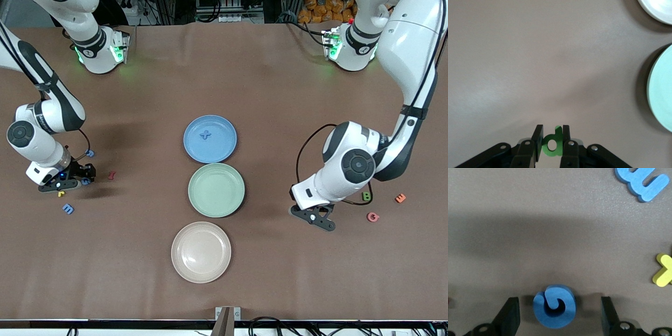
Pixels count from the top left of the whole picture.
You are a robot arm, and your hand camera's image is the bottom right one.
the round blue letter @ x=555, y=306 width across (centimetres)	3.2
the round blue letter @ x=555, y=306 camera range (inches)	6.1
